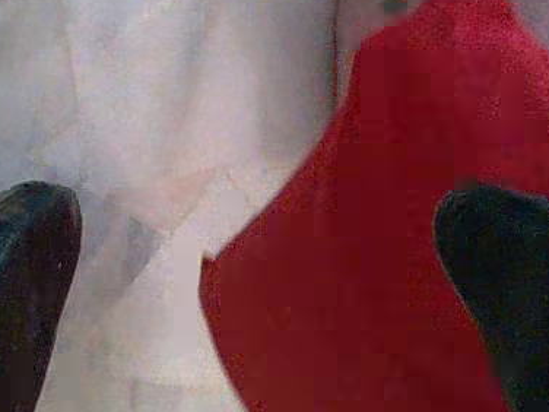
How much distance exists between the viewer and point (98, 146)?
653 mm

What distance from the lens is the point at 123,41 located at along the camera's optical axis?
644 millimetres

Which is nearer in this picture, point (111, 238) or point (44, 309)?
point (44, 309)

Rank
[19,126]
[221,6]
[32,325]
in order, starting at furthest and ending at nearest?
[221,6] → [19,126] → [32,325]

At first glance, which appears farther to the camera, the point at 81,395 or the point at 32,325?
the point at 81,395

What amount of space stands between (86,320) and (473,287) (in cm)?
66.8

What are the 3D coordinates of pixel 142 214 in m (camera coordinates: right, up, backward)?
(-0.159, -0.009, -0.706)

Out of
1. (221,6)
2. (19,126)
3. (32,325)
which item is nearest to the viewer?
(32,325)

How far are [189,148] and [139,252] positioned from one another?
0.460 ft

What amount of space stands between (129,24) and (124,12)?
1.4cm

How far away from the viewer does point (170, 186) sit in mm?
720

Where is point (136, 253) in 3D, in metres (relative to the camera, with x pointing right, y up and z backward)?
(-0.168, -0.057, -0.715)

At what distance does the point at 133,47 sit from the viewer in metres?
0.653

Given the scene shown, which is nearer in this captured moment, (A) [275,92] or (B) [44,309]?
(B) [44,309]

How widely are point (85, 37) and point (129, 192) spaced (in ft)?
0.602

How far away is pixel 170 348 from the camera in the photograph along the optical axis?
78.2 cm

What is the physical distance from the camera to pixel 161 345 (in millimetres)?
773

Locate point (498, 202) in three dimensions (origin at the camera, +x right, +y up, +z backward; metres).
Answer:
(0.034, 0.001, -0.095)

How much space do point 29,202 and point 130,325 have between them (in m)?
0.686

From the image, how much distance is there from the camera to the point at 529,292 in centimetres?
8.3

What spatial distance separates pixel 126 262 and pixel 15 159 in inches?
7.20

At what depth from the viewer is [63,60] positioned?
1.998 ft

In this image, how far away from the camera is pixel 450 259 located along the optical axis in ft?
0.330
